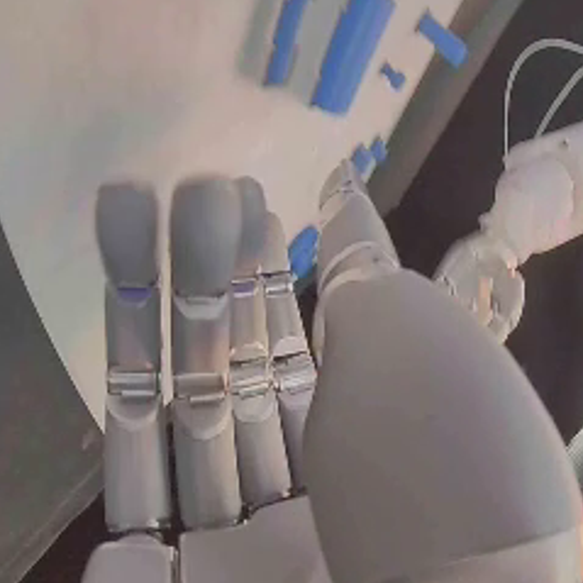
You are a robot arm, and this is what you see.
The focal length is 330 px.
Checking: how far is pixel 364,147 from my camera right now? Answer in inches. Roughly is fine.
12
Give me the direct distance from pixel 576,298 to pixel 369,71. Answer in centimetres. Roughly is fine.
86
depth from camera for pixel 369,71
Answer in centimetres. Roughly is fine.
22
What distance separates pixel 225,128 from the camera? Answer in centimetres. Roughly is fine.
16
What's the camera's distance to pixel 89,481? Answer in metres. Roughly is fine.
0.28
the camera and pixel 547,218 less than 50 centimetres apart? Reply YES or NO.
YES
